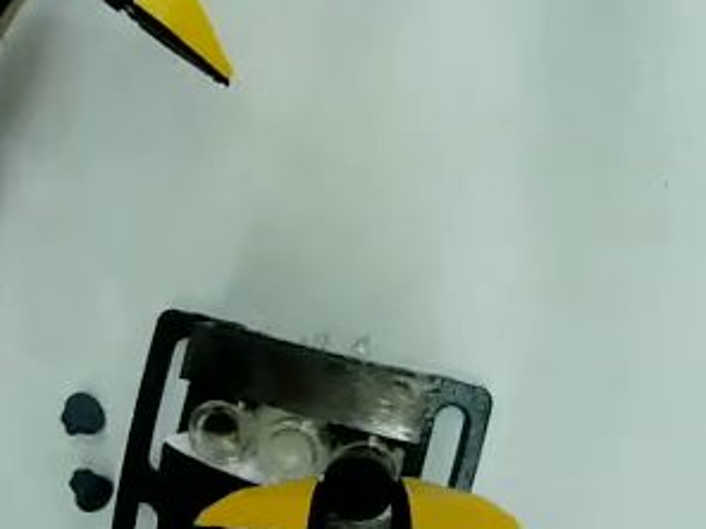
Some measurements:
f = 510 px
[request] Which is at less depth: the small dark rubber stopper near x=361, y=477 or the vials near x=277, y=434?
[A] the vials
[B] the small dark rubber stopper
[reply] B
[request] Pixel x=494, y=63: how much farther than pixel x=347, y=365?
[A] 69 mm
[B] 122 mm
[reply] A
[request] what is distance of pixel x=311, y=408 to the camera
[A] 683 mm
[B] 150 mm
[C] 320 mm
[reply] B
[request] How far away from the viewer does pixel x=20, y=113 sit?
[A] 227 mm
[B] 130 mm
[reply] A
[request] Which one is more in the foreground, pixel x=409, y=437 or pixel x=552, y=432?
[A] pixel x=552, y=432
[B] pixel x=409, y=437
[reply] B
